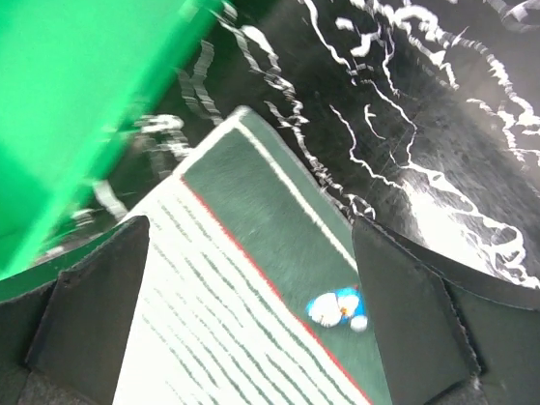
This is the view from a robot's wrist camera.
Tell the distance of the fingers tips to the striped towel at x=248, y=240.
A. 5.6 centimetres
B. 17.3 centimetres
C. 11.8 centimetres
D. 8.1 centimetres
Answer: B. 17.3 centimetres
